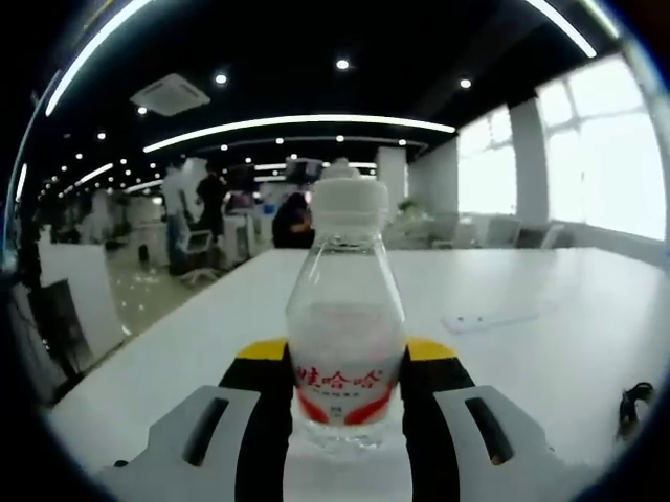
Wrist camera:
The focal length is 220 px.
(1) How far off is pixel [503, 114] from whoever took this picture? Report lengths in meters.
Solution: 2.28 meters
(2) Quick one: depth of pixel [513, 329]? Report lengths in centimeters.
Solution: 24 centimeters
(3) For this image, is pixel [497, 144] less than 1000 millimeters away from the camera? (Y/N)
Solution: N
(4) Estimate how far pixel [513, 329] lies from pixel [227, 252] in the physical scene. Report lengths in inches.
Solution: 129 inches
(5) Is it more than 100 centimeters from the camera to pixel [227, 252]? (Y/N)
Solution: Y
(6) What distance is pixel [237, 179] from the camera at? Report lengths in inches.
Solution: 117 inches
